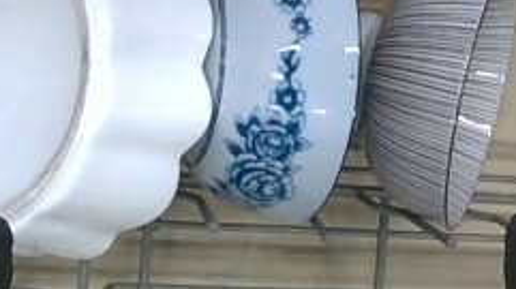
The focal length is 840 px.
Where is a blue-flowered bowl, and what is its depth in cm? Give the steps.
Location: (283, 58)
Endpoints: (206, 69), (358, 80)
Apparent size = √((358 - 206)² + (80 - 69)²) = 152 px
Physical size ≈ 5.2 cm
Distance = focal length × physical size / apparent size = 840 × 5.2 / 152 = 28.7 cm
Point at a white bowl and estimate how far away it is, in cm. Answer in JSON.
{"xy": [31, 84], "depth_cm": 26.7}
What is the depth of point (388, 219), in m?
0.42
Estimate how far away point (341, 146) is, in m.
0.28
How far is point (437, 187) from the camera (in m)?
0.30
